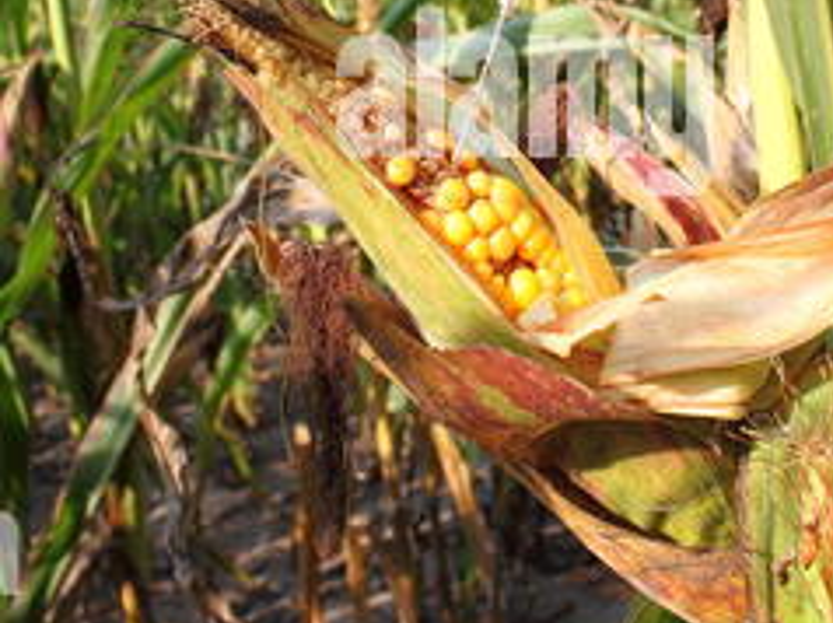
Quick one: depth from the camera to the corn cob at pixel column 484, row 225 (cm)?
54.8 centimetres

